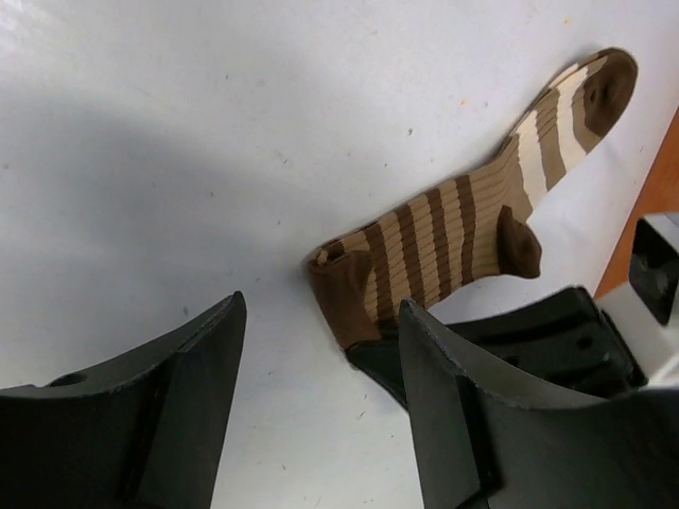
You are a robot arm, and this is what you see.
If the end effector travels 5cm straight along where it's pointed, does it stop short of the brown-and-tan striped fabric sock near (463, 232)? Yes.
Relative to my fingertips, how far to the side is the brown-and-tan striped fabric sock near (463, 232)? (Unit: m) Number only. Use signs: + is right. 0.085
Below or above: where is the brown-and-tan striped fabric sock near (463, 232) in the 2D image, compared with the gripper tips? Above.
